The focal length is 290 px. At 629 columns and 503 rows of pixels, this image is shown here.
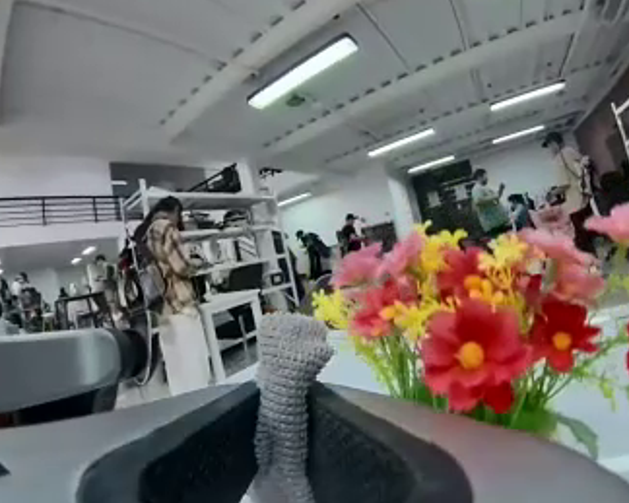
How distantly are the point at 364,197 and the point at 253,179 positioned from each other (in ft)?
6.36

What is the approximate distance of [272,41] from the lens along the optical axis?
2.21 meters

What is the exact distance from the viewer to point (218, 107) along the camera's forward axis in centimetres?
328.8

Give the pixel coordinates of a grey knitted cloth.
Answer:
[288, 387]

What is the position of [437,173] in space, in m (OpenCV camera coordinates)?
(2.425, -1.494, 5.466)

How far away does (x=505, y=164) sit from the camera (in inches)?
204.80

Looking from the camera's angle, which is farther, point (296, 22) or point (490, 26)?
point (490, 26)

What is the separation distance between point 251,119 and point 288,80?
1498 millimetres

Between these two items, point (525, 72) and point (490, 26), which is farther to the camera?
point (525, 72)

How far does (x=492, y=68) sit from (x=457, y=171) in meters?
2.10

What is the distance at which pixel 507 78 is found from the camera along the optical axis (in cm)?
392.5

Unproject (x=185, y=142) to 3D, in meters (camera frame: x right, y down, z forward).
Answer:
(-1.794, -1.533, 3.707)

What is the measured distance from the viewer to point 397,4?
2.19 meters

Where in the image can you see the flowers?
(511, 329)

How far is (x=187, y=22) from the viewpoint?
72.55 inches

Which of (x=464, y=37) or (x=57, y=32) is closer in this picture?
(x=57, y=32)

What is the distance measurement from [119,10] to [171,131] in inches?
72.66

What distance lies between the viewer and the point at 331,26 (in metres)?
2.35

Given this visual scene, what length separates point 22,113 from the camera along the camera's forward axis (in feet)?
6.51
